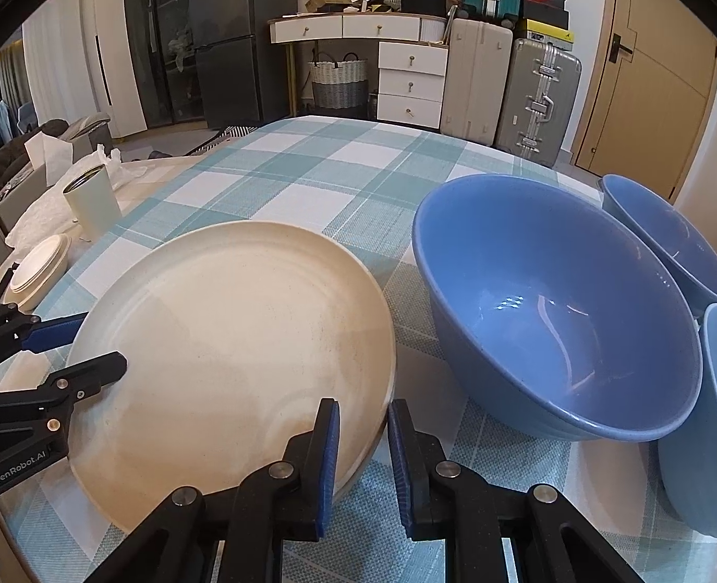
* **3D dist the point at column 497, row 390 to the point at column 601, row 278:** 0.155 m
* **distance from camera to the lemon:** Lemon not visible
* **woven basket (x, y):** column 339, row 82
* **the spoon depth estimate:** Can't see any spoon
